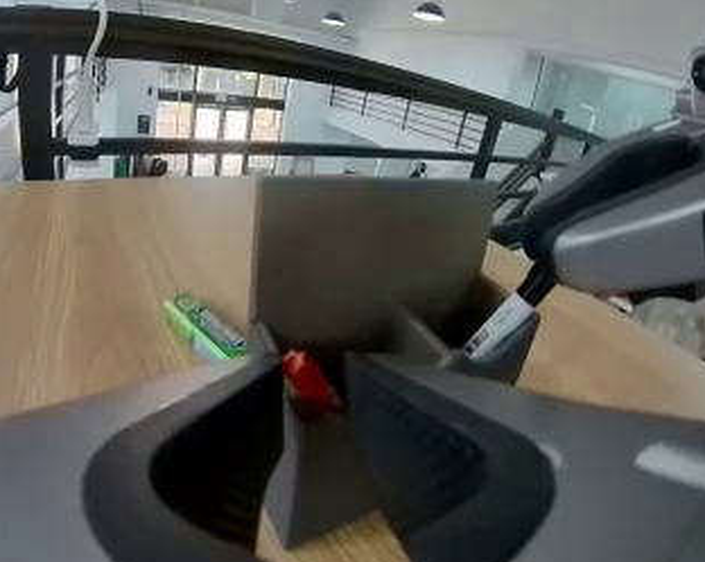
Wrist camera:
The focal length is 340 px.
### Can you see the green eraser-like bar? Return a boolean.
true

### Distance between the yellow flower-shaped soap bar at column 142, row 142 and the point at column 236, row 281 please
can't see any yellow flower-shaped soap bar

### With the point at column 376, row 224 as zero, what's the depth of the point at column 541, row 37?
143.8 inches

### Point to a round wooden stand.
not in the image

